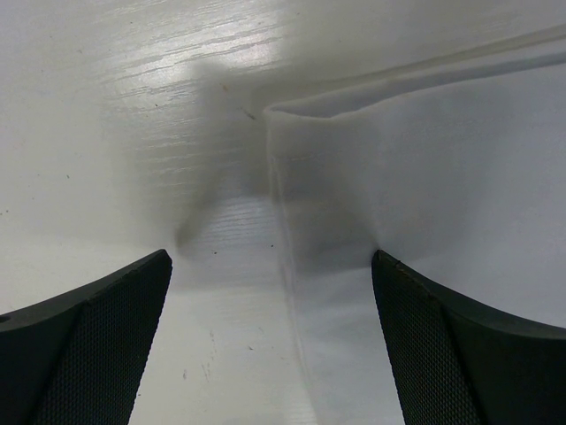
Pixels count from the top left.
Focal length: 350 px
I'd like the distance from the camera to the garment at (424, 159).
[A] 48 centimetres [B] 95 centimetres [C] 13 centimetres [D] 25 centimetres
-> [C]
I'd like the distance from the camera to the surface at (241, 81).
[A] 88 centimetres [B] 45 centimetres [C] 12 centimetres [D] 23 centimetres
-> [C]
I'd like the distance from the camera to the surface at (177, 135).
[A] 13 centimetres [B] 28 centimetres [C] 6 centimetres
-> [A]
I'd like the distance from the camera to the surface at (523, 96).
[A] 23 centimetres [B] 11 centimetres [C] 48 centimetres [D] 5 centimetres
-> [B]
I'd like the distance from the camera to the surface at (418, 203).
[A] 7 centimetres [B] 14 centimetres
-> [B]
